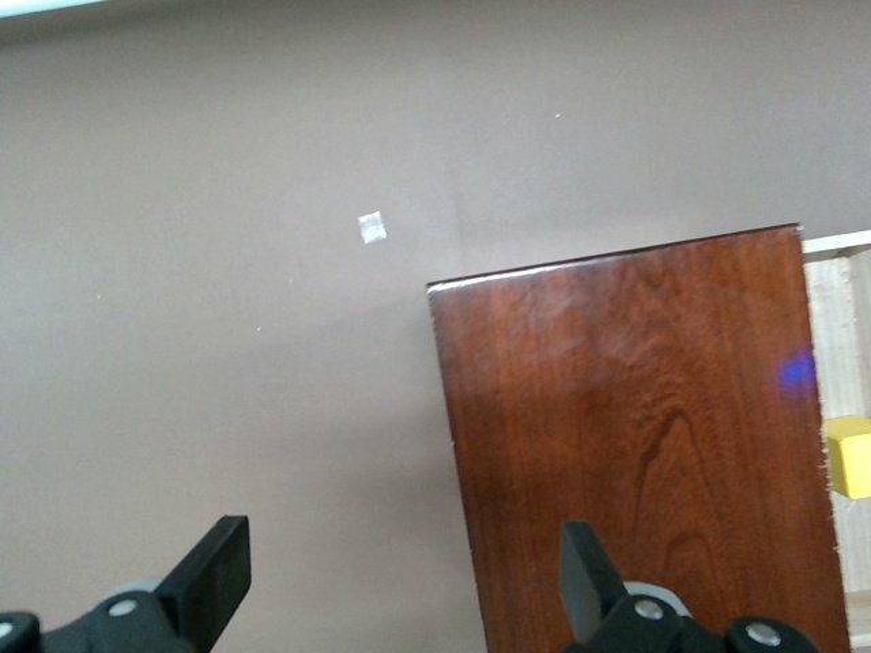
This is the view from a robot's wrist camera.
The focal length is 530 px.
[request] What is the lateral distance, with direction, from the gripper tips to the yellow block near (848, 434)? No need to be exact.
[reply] Maybe 13 inches right.
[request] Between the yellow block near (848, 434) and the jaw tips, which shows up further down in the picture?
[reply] In the picture, the jaw tips appear further down.
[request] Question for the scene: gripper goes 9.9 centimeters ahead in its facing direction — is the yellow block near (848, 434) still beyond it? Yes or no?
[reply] Yes
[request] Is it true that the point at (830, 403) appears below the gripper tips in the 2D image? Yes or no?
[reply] No.
